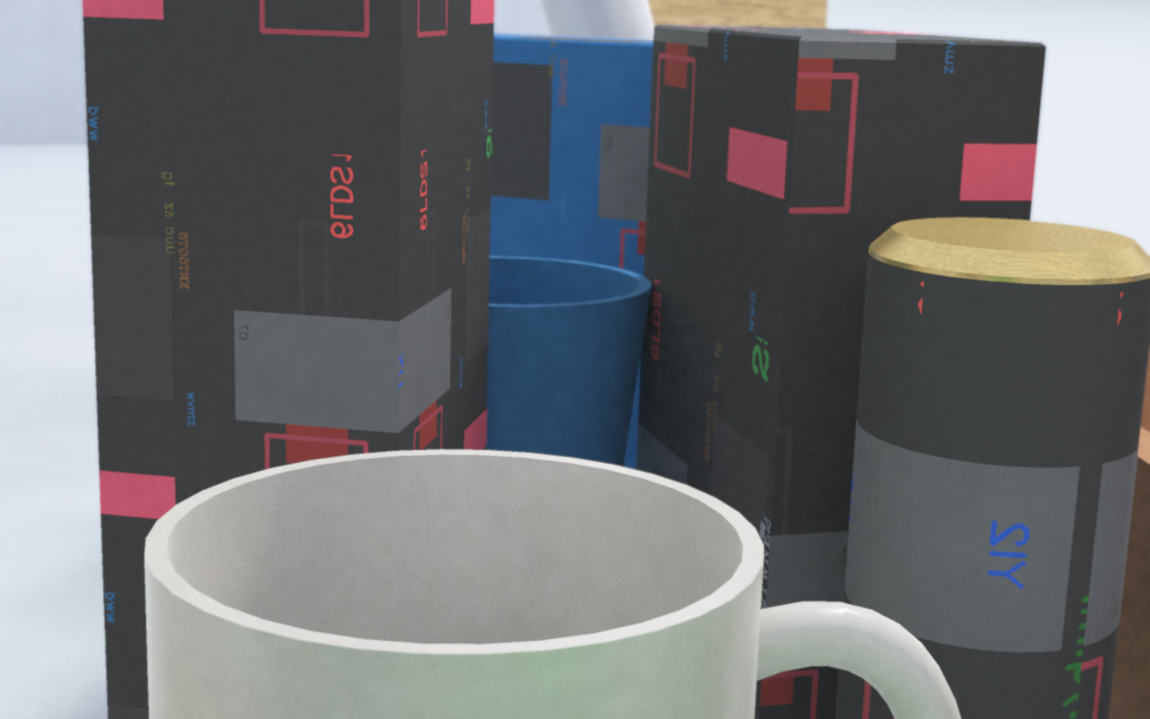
Would you say the spot at pixel (918, 607) or the spot at pixel (168, 679) is farther from the camera? Answer in JSON.

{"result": "spot at pixel (918, 607)"}

What depth would a depth sensor at the camera report for the spot at pixel (670, 159) (m)? Answer in JSON.

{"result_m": 0.414}

Report the point-to-point distance between the spot at pixel (1035, 662) and the spot at pixel (670, 159). Answer in m. Answer in JSON.

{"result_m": 0.167}

Measure the straight-line distance from the spot at pixel (324, 302) to the spot at pixel (918, 607). Answer in m. Answer in JSON.

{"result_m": 0.126}

the spot at pixel (184, 366) further than 0.25 metres from cam
Answer in JSON.

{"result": true}

Find the depth of the spot at pixel (324, 302). Answer in m. Answer in JSON.

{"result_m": 0.312}

What distance separates the spot at pixel (534, 307) from the camera (m)? Answer in JSON.

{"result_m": 0.391}

Give me the direct distance from the spot at pixel (534, 307) to the spot at pixel (184, 366). Answer in m. Answer in JSON.

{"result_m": 0.098}

